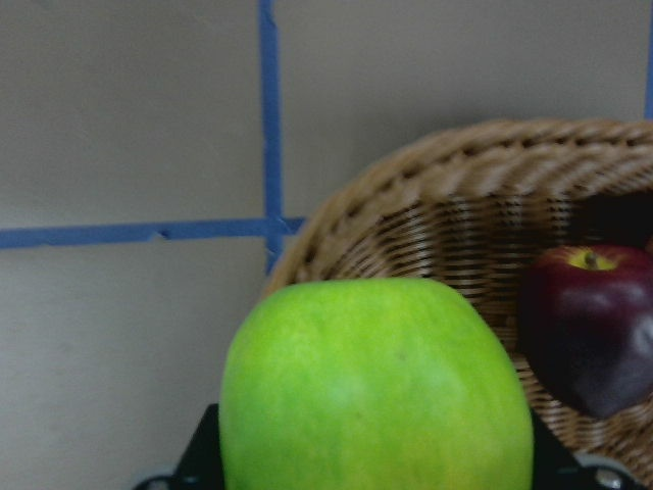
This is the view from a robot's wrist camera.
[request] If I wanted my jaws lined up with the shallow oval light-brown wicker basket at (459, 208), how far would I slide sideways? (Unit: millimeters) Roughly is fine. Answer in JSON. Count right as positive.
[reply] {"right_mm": 58}
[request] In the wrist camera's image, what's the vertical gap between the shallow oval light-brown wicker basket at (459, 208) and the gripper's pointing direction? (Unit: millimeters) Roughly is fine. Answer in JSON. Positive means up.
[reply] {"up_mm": 66}
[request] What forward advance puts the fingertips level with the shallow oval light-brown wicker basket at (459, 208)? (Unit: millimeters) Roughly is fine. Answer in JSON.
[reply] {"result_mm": 104}
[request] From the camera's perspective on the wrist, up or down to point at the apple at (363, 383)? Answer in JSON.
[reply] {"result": "up"}
